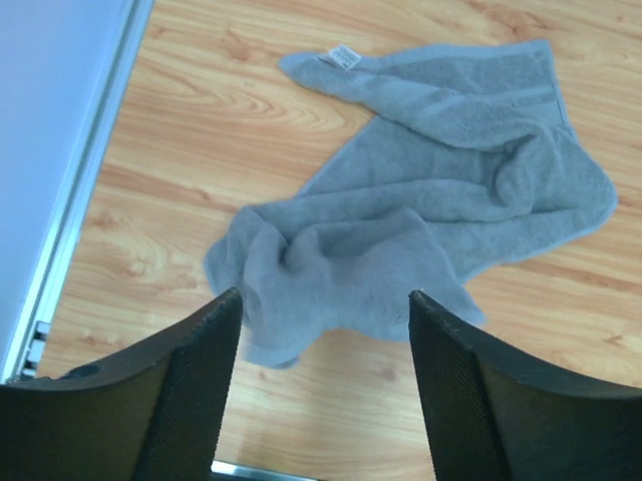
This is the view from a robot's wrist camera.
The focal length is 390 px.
the grey fleece towel at column 468, row 175 offset left or right of the gripper:
Right by 6.3 in.
the grey fleece towel at column 468, row 175 depth along approach from the fingertips:
10.5 in.
